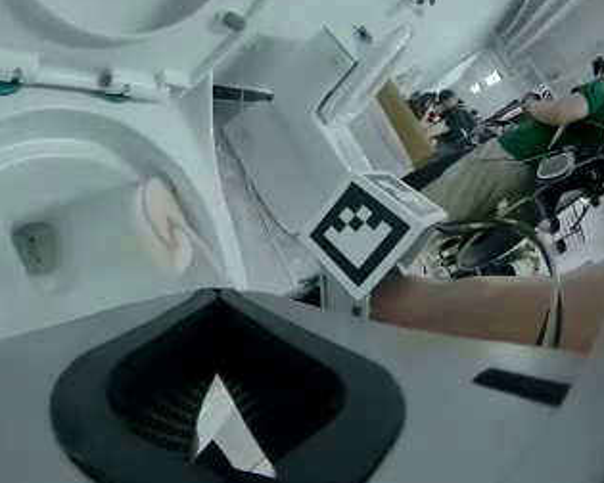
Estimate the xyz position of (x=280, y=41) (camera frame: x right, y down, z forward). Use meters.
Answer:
(-0.046, -0.789, 0.983)

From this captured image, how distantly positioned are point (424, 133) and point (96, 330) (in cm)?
252.6

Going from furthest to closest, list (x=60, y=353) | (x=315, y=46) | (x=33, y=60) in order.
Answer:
(x=315, y=46), (x=33, y=60), (x=60, y=353)

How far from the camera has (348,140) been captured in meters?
1.184

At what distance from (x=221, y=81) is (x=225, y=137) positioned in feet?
0.797

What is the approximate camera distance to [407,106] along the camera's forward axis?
2207 mm

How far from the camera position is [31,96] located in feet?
0.593

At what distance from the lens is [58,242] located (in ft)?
1.215

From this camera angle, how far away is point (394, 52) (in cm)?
87.8

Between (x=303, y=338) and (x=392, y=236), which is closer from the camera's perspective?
(x=303, y=338)

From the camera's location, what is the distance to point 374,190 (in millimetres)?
202

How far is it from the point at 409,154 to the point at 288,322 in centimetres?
242.1

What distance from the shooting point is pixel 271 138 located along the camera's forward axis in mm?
1085

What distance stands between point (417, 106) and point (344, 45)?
1.754 metres

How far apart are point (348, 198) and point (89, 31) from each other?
261 millimetres

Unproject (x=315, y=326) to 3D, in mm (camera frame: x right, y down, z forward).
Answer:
(5, 26, 95)

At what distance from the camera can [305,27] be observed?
992 millimetres

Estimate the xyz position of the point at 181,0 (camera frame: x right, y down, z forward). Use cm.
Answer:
(-11.6, -24.9, 21.4)

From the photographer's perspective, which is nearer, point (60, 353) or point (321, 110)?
point (60, 353)

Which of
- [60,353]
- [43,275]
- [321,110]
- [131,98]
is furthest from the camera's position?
[321,110]

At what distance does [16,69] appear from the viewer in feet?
0.468

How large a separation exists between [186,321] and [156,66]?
0.319 metres

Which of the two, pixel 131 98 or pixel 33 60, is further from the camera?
pixel 131 98
